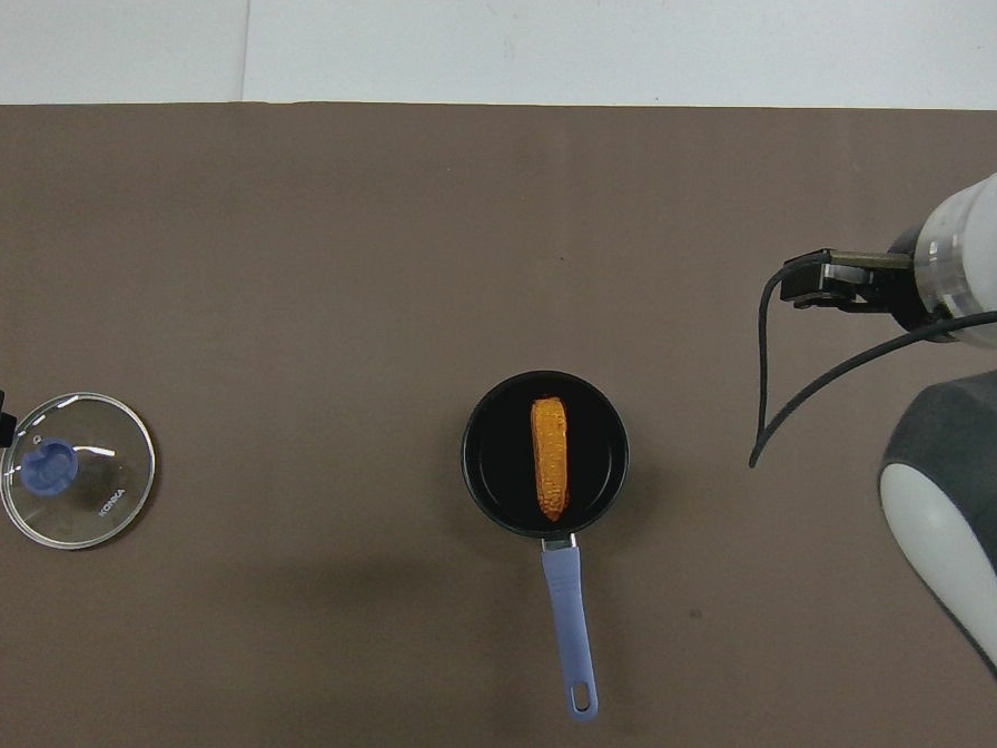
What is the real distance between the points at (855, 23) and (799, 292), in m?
0.644
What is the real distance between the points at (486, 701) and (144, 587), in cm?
39.8
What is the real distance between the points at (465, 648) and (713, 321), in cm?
46.8
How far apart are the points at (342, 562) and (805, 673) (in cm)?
53.0
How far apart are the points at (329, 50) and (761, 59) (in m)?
0.533
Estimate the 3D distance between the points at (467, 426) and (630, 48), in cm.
51.4
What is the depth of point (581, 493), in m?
0.863
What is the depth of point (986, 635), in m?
0.299
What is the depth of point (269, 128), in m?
0.922
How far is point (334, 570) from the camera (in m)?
0.852
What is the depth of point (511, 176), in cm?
92.2
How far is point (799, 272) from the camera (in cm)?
50.6
